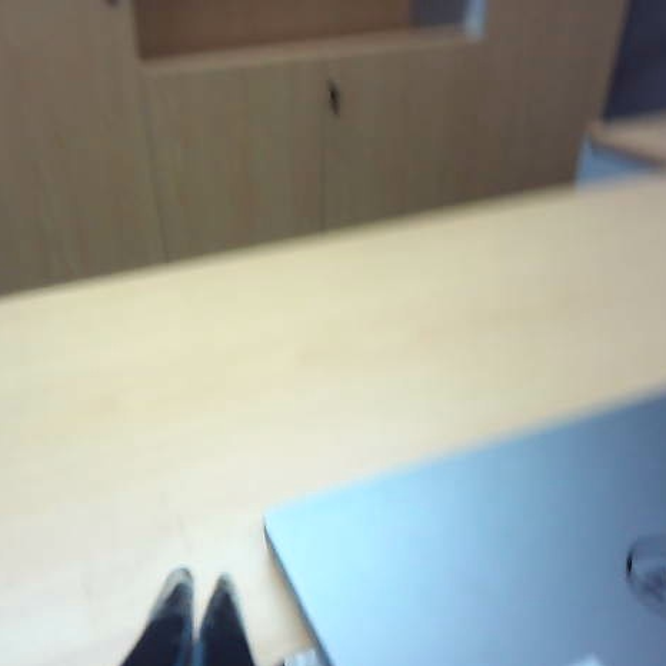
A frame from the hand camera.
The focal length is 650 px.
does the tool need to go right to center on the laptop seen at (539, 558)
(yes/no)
Yes.
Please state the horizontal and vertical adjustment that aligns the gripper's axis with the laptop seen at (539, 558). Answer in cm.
Go 14.1 cm right and 16.1 cm down.
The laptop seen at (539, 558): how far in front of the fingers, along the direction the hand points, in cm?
16.0 cm along the approach axis.
